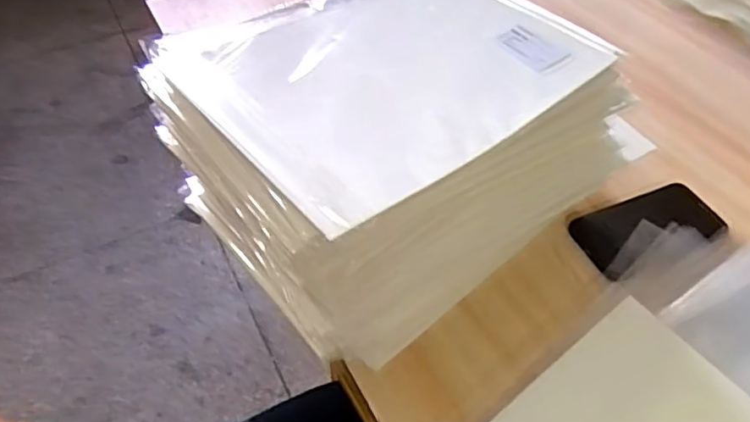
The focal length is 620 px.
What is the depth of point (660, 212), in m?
0.613
